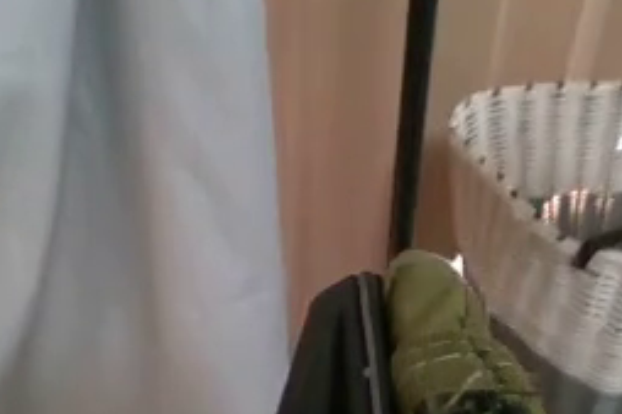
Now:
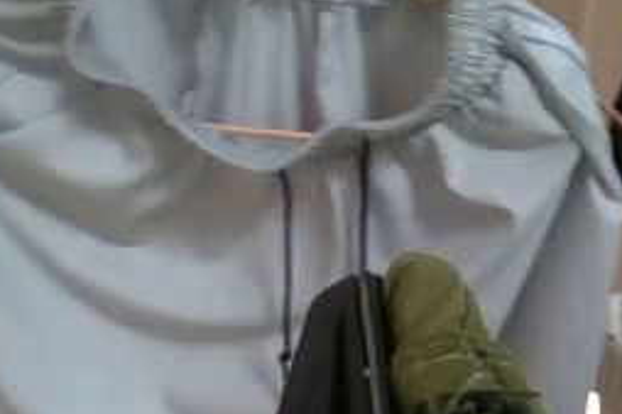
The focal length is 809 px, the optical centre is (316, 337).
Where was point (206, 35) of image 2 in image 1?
out of view
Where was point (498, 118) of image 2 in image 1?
out of view
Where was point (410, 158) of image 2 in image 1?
out of view
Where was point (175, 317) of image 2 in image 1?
out of view
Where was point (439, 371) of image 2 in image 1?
on the gripper
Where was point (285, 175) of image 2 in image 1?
out of view
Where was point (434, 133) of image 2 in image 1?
out of view
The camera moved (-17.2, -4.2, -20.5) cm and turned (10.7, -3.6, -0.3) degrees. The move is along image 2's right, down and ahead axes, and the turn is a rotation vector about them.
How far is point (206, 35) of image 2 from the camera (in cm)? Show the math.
Same point in image 1: out of view, so can't triangulate
Depth ≈ 45.4 cm
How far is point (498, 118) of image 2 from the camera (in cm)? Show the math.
Same point in image 1: out of view, so can't triangulate
Depth ≈ 40.7 cm
